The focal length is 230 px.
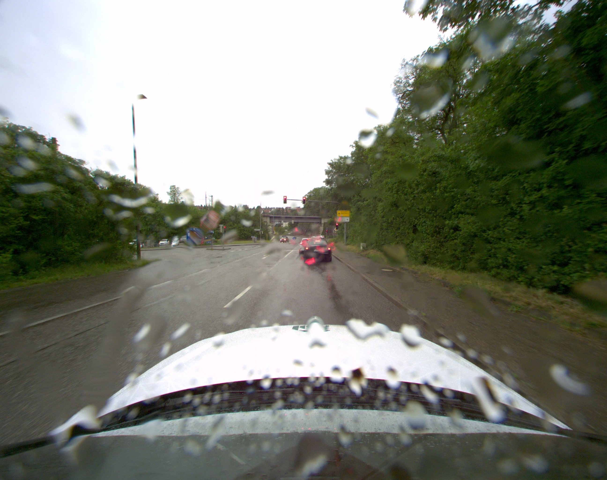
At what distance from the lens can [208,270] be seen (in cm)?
1015

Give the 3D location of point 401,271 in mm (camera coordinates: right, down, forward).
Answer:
(3873, 1331, 9327)

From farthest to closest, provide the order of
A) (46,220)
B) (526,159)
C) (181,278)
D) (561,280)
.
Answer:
(46,220)
(181,278)
(526,159)
(561,280)

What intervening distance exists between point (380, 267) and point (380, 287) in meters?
4.05

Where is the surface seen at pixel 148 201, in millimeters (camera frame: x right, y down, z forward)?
(-9487, -2177, 13522)

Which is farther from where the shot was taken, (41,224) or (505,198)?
(41,224)

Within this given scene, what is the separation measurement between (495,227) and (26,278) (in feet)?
51.4

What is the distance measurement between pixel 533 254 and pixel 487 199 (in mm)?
1916

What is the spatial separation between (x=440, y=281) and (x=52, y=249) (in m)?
15.5

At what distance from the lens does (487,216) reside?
6.00 meters

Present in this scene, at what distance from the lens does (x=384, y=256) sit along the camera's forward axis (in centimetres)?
1364

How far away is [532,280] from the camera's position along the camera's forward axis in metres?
5.19

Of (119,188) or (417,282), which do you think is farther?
(119,188)

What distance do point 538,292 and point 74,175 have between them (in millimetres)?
15900

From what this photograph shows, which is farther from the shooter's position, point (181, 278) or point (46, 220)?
point (46, 220)

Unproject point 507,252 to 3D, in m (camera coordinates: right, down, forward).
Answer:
(4.98, 0.33, 5.65)

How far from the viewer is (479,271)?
6.85 m

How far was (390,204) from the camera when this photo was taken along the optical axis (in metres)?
14.2

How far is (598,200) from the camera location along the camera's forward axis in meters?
4.00

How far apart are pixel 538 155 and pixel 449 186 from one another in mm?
3409

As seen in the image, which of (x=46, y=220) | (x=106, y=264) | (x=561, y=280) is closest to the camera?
(x=561, y=280)

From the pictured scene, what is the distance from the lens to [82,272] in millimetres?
9666

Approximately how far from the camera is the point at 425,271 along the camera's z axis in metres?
8.46
